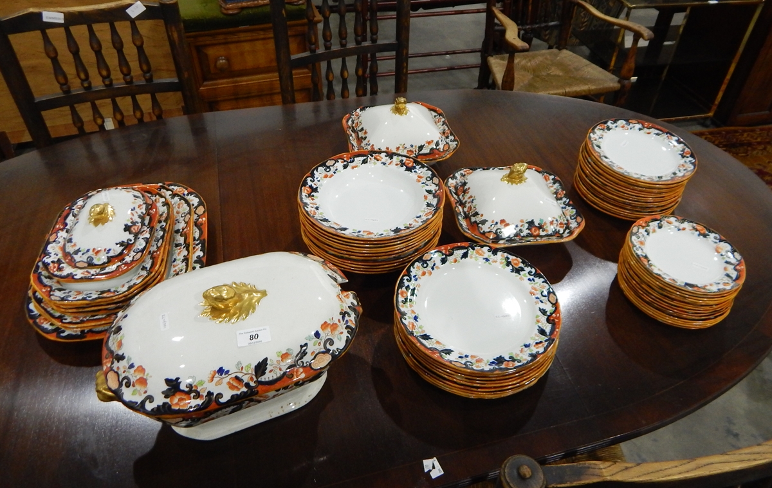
Q: How distant is the dinner plate near (479, 303) from the wooden cabinet near (244, 65), in cm? Just the number.
A: 181.5
Q: Depth reading at the dinner plate near (479, 303), in cm? Just the number.
A: 103.3
Q: If I'm looking through this camera, how far away is the tureen lid near (228, 333), in cm? Just the number.
A: 85.4
Q: Is the wooden cabinet near (244, 65) or is the spot at (193, 235) the farther one from the camera?
A: wooden cabinet near (244, 65)
Q: Give me the range from the camera to the spot at (147, 167). Give it in cm. Just the number.
A: 134.7
